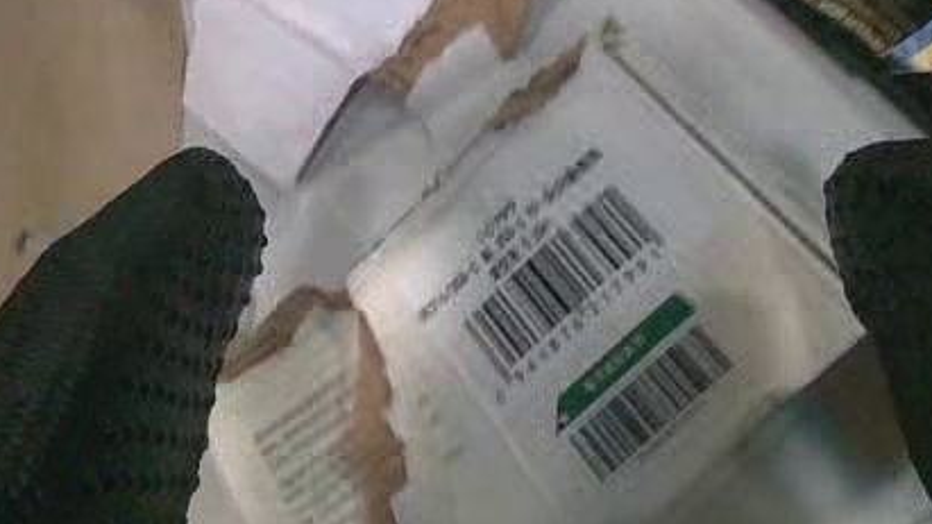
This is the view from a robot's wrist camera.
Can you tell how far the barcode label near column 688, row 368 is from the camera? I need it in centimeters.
approx. 13.6 centimeters
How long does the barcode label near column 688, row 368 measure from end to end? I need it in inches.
approx. 1.0 inches
